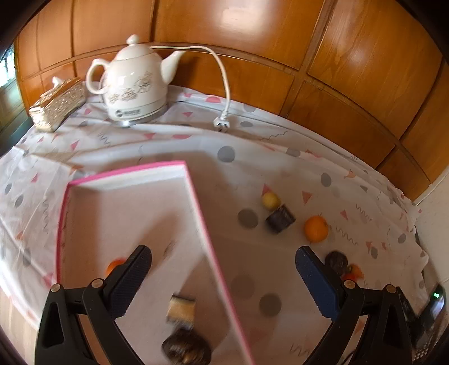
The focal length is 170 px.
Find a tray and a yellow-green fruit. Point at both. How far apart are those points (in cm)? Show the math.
Tray: at (112, 212), depth ~ 19.5 cm
Yellow-green fruit: at (270, 200), depth ~ 24.0 cm
Offset in the image plane ~ 21.4 cm
Depth offset = 24.0 - 19.5 = 4.5 cm
Distance = sqrt(offset in the image plane**2 + depth offset**2) = sqrt(21.4**2 + 4.5**2) = 21.9 cm
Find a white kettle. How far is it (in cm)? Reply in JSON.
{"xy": [137, 77], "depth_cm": 23.7}
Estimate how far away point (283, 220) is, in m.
0.210
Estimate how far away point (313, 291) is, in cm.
7.6
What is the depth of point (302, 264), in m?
0.096
